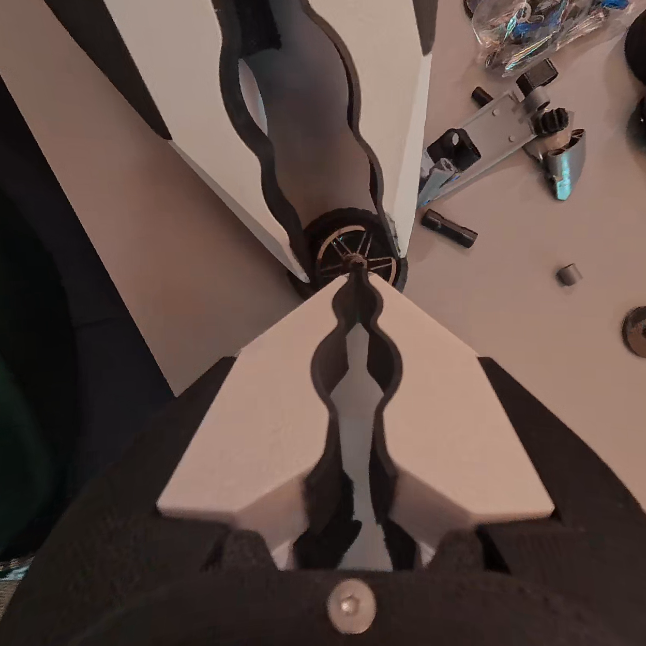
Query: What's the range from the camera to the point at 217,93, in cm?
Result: About 11.4 centimeters from the camera.
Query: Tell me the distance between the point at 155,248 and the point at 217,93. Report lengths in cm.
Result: Close to 8.0 centimeters.
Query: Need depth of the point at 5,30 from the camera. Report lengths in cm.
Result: Maybe 18.1 centimeters.
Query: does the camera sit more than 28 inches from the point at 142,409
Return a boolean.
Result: False
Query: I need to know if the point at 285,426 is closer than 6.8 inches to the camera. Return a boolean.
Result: True
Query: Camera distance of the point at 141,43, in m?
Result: I'd say 0.108 meters.
